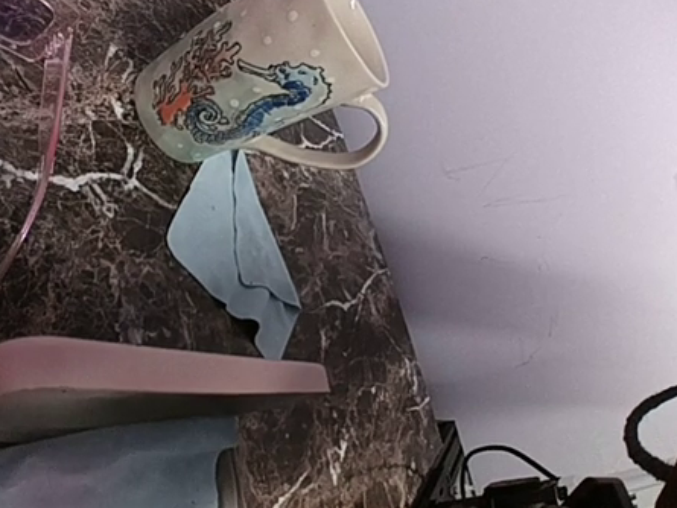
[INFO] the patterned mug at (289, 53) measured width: 14.8 cm
